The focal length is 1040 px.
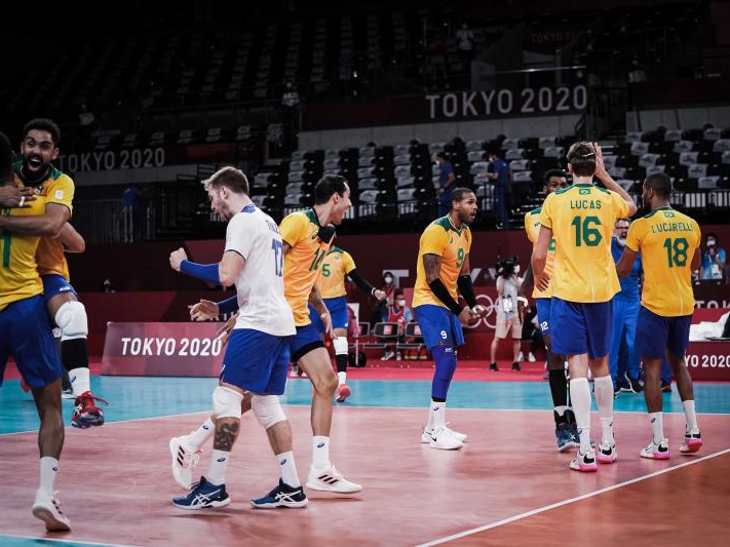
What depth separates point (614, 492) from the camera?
728cm

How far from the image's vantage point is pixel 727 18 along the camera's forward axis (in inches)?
1297

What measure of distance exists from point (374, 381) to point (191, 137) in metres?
18.5

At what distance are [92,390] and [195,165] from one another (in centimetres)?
1794

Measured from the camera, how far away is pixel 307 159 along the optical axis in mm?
30547

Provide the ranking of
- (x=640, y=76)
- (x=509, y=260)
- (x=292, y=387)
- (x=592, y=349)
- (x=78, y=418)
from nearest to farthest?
1. (x=78, y=418)
2. (x=592, y=349)
3. (x=292, y=387)
4. (x=509, y=260)
5. (x=640, y=76)

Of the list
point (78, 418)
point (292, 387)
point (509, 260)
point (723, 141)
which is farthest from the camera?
point (723, 141)

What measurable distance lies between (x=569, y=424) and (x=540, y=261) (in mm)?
1840

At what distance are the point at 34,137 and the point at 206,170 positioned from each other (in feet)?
88.7

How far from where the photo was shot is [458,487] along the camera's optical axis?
24.8 ft

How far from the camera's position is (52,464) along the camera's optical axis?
6219 millimetres

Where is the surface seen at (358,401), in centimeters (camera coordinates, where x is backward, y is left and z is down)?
(-1463, 9, 181)

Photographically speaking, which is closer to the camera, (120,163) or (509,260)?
(509,260)

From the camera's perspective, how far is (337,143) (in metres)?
32.8

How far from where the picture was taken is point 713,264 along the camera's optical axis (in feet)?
70.4

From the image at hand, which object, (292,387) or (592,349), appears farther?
(292,387)

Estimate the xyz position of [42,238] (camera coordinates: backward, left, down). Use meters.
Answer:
(-6.78, 2.10, -0.23)

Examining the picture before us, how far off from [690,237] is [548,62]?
92.4ft

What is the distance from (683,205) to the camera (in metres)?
23.1

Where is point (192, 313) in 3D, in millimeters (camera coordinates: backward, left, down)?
(-6742, 1117, 259)

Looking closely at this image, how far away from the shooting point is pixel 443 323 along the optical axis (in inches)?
395

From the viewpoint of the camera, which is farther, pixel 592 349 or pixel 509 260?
pixel 509 260

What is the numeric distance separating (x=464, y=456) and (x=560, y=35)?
31.9 metres
